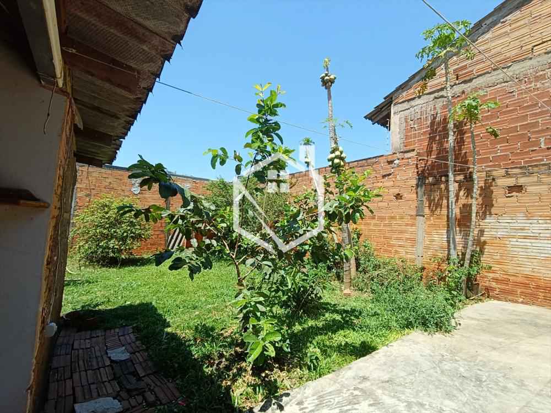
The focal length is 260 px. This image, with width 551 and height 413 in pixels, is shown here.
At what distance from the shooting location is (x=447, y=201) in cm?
565

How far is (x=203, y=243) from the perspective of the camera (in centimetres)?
249

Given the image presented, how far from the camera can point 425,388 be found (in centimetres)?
231

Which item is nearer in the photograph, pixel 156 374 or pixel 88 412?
pixel 88 412

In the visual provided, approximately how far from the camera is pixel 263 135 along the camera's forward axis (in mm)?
2457

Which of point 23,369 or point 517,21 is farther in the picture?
point 517,21

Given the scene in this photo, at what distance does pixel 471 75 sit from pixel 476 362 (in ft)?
18.9

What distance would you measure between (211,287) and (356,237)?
4161 millimetres

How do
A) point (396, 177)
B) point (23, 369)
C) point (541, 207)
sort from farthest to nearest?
point (396, 177) > point (541, 207) > point (23, 369)

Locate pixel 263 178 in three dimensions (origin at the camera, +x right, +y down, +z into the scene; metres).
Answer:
(-0.12, -0.28, 2.49)

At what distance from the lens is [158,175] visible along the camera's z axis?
5.58ft

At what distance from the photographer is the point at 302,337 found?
11.1ft

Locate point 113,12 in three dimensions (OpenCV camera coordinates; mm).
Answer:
(-796, -957, 1261)

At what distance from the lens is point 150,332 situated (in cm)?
353

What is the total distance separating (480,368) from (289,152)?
296cm

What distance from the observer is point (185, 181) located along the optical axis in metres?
11.8

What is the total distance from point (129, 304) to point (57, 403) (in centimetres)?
267

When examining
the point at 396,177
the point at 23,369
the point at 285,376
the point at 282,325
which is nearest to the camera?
the point at 23,369

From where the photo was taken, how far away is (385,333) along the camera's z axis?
352 centimetres

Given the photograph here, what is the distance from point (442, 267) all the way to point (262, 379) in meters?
4.98

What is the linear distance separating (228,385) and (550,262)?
566cm

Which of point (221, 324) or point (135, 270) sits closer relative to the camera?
point (221, 324)

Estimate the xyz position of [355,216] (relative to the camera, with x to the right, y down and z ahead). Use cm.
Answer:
(74, 9, 237)
